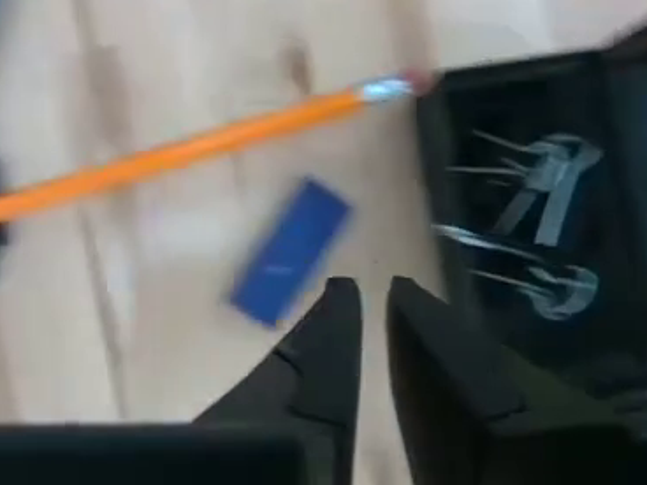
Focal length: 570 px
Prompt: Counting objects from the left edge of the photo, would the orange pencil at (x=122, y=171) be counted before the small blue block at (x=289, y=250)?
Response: Yes

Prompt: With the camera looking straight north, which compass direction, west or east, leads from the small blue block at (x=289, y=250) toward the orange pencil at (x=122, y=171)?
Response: West

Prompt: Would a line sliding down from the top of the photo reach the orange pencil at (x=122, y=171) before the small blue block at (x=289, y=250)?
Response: Yes

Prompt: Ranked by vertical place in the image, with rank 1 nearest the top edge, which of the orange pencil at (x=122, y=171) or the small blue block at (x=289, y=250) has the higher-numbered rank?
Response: The small blue block

